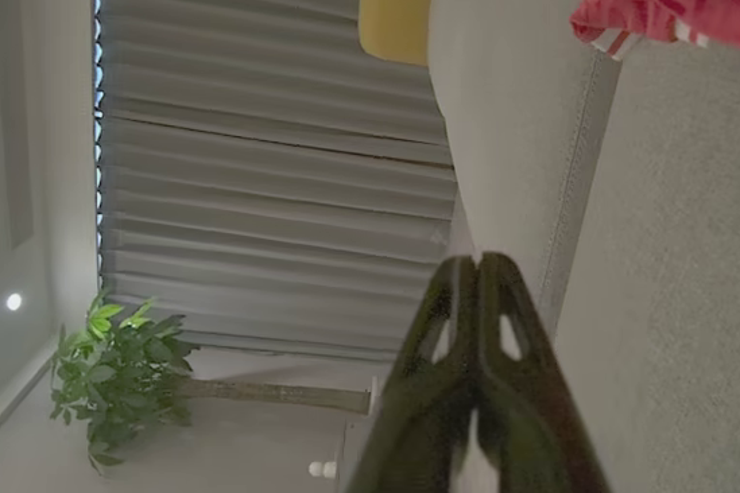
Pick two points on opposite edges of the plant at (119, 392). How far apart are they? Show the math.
True size ~ 73.5 cm
Opposite edges: (111, 463), (128, 313)
Size in pixels = sqrt((128 - 111)**2 + (463 - 313)**2) = 151 px
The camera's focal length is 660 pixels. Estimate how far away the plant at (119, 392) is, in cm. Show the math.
Depth = focal length * true size / size in pixels = 660 * 73.5 / 151 = 321.3 cm
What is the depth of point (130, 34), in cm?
347.6
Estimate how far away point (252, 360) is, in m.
4.186
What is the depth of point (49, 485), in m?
2.951
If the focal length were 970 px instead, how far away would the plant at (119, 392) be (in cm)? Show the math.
Depth = focal length * true size / size in pixels = 970 * 73.5 / 151 = 472.2 cm
